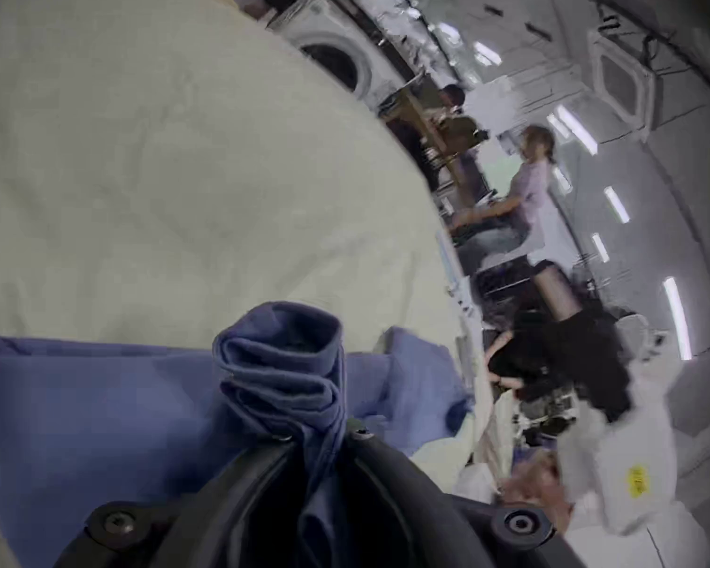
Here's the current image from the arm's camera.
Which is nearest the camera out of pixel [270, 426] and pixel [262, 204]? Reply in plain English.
Pixel [270, 426] is closer to the camera.
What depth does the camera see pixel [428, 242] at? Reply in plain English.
66.1 cm from the camera.
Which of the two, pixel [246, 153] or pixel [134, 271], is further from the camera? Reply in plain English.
It would be pixel [246, 153].
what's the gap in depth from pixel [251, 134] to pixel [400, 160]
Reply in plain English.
The gap is 63.6 cm.
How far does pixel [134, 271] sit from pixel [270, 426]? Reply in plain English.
Close to 10.8 cm.
